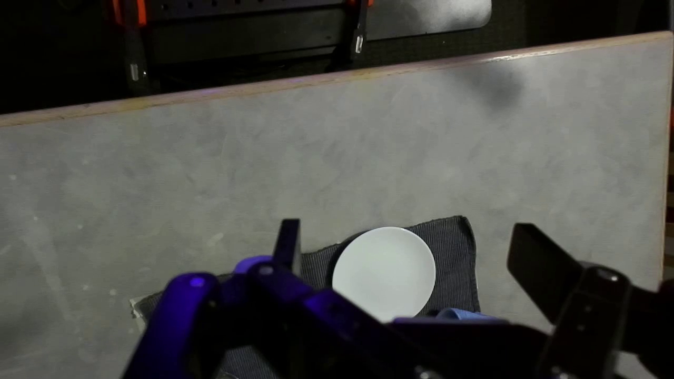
less depth (the point at [202, 26] vs the point at [393, 301]) = point at [202, 26]
less depth (the point at [274, 225] vs the point at [634, 257]) = point at [274, 225]
less depth (the point at [532, 96] vs the point at [182, 197]) = point at [182, 197]
Distance (the point at [202, 26], the point at [334, 132]) (inches) = 7.4
the point at [334, 132] depth from viewpoint (inches) = 18.4
